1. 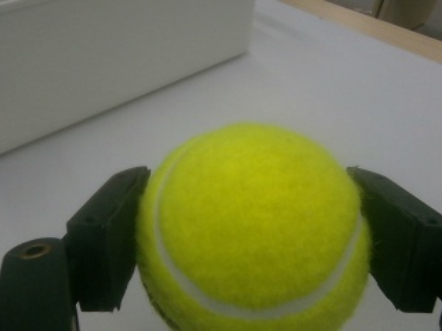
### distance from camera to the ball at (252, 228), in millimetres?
roughly 68 millimeters

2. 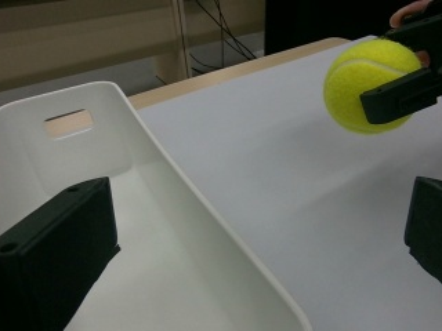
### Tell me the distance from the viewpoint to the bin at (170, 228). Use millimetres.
roughly 257 millimeters

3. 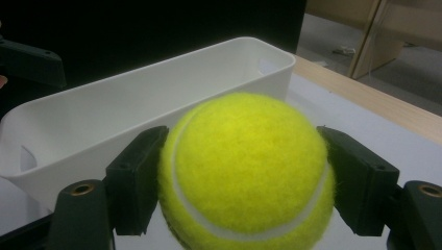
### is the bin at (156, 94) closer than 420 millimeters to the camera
yes

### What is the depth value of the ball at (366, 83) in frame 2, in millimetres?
roughly 191 millimeters

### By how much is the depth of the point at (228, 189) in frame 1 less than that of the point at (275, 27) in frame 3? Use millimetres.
1298 millimeters

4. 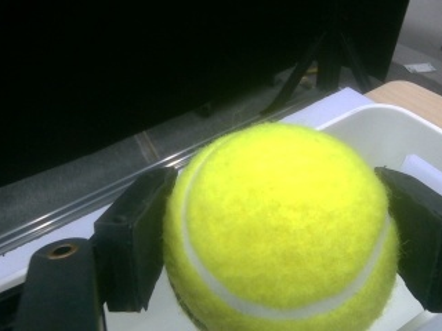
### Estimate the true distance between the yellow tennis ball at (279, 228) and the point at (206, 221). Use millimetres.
roughly 16 millimeters

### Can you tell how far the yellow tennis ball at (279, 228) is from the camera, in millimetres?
roughly 59 millimeters

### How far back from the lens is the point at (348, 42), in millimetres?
roughly 1236 millimeters

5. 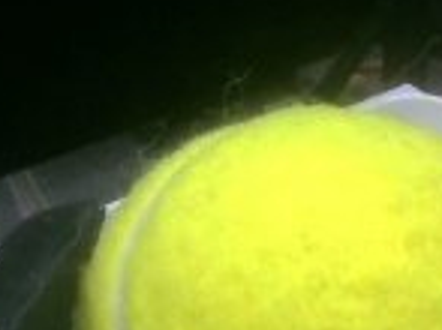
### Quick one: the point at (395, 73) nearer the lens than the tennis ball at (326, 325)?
no

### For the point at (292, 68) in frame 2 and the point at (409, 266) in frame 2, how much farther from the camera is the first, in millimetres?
roughly 328 millimeters

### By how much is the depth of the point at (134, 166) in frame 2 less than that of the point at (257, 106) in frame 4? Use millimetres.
1154 millimeters

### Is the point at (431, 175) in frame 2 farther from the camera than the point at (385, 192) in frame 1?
yes

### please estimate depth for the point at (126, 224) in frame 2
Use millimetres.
roughly 265 millimeters

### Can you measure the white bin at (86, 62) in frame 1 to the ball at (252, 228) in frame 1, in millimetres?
roughly 190 millimeters

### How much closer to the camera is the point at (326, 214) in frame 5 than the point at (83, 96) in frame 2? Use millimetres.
204 millimeters

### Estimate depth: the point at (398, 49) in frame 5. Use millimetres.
roughly 1537 millimeters

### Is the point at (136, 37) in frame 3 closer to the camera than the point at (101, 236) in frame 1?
no

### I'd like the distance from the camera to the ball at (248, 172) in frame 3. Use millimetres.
roughly 63 millimeters

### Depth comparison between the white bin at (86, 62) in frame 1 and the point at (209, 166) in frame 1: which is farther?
the white bin at (86, 62) in frame 1

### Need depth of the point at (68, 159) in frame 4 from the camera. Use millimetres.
roughly 1204 millimeters

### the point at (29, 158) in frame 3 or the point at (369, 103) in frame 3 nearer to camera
the point at (29, 158) in frame 3

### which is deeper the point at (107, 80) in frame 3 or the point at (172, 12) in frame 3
the point at (172, 12) in frame 3

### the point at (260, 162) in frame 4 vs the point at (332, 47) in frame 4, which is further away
the point at (332, 47) in frame 4

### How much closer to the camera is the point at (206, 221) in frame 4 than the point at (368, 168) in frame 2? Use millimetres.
245 millimeters

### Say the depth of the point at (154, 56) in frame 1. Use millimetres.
roughly 235 millimeters

